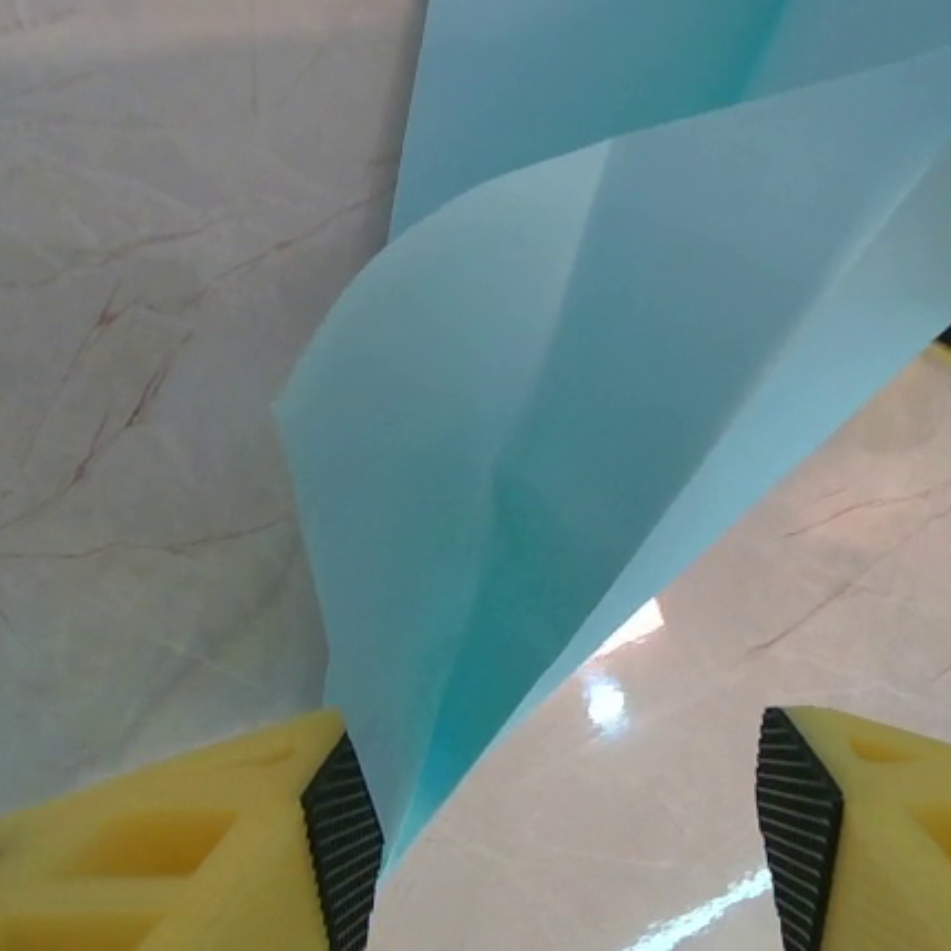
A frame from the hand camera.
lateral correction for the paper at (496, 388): Left by 1 centimetre
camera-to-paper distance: 11 centimetres
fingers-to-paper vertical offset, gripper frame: Up by 3 centimetres
